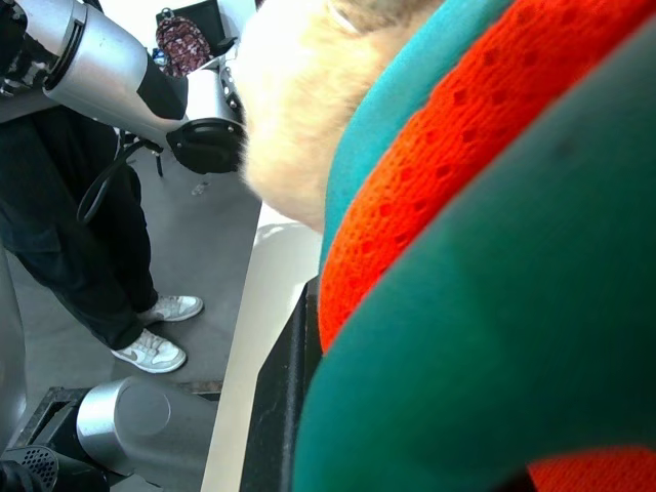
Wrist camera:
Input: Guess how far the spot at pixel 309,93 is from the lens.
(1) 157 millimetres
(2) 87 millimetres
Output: (2) 87 millimetres
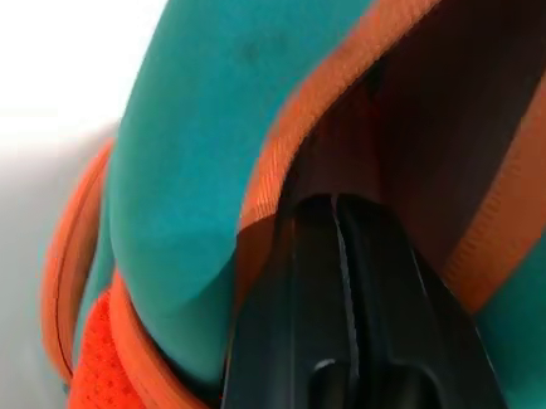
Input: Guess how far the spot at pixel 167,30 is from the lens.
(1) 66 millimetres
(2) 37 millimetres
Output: (1) 66 millimetres
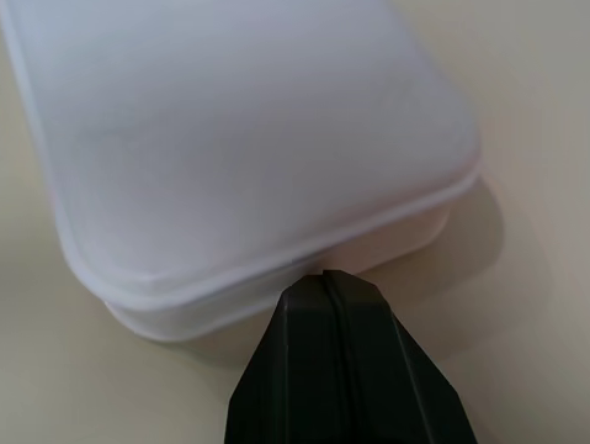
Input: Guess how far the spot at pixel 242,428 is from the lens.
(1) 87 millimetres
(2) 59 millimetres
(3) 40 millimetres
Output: (2) 59 millimetres
